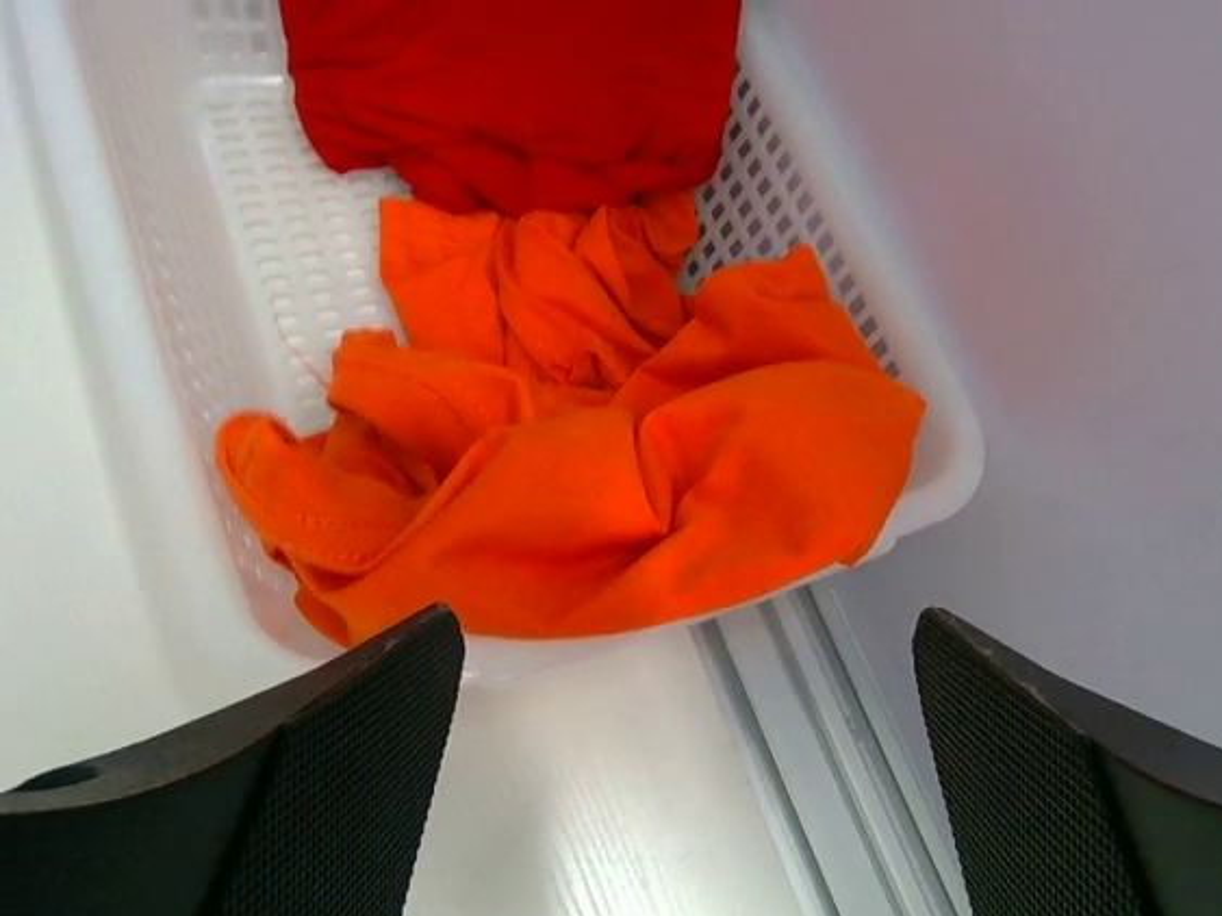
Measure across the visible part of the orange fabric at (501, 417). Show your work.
Actual size ≈ 21.6 cm
Opposite edges: (223, 426), (924, 404)
Size in the image = √((924 - 223)² + (426 - 404)²) = 701 px
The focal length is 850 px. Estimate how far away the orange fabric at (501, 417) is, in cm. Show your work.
Distance from the camera = focal length · actual size / size in the image = 850 · 21.6 / 701 = 26.2 cm
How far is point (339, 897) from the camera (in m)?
0.10
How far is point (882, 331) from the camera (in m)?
0.33
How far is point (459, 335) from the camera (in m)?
0.35
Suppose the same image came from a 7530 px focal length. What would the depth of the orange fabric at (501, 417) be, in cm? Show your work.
Distance from the camera = focal length · actual size / size in the image = 7530 · 21.6 / 701 = 232.0 cm
